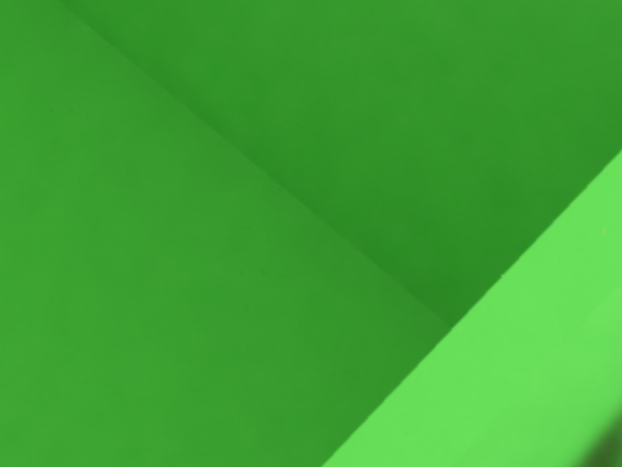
delta depth the spot at pixel [30, 158] vs the spot at pixel [568, 149], in millimeters? Number only.

177

Does the spot at pixel [225, 464] sit beyond the 300 mm mark from the camera?

yes

What's the distance to the spot at pixel [48, 35] from the camera position, in millimeters? Number only.

529

Give me the range from the camera to the spot at pixel [344, 174]. (Unit: millimeters) Number only.

453

Could you tell me how far apart the spot at pixel [308, 279] and the spot at pixel [225, 464] really are, in millimeters? Number only.

53

Compute the norm of the vector from the spot at pixel [344, 174] to the spot at pixel [568, 149]. (Unit: millimeters) Number only.

122

What's the camera depth reading for the spot at pixel [308, 279], in millimeters? Number only.

493

